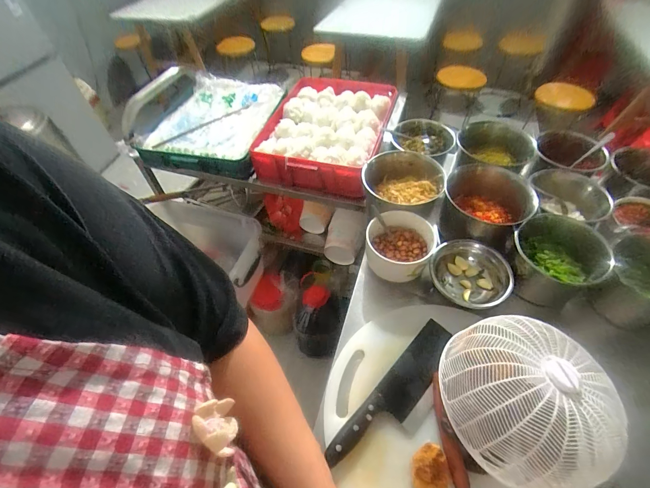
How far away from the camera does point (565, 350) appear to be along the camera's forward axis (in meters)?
0.473

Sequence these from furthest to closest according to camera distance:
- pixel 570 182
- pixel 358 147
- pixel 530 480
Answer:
1. pixel 358 147
2. pixel 570 182
3. pixel 530 480

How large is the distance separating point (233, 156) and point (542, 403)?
95.6 cm

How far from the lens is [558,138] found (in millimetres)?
778

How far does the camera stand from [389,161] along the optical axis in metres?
0.783

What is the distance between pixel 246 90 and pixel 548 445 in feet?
4.398

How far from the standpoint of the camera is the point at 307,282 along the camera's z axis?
1271mm

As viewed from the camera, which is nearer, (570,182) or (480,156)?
(570,182)

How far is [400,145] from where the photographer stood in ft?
2.838

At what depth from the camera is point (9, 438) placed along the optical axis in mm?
124

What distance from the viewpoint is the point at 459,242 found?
0.677 m

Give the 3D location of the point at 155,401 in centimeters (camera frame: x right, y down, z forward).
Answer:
(-8.9, 8.3, 17.0)

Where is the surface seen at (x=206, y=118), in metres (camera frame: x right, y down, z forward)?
(-0.442, -0.465, 1.194)

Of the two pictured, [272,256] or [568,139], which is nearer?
[568,139]

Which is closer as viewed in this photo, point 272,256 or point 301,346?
point 301,346

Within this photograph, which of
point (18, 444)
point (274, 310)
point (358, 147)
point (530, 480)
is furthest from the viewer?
point (274, 310)

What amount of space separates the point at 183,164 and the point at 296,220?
413 mm

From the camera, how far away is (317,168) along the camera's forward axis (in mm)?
901

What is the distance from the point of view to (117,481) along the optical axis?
0.145m

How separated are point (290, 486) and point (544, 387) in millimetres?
333

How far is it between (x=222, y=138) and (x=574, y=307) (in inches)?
41.79

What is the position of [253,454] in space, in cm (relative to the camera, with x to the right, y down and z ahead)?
(-7.6, 22.4, 34.3)

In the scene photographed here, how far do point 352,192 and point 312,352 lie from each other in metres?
0.745
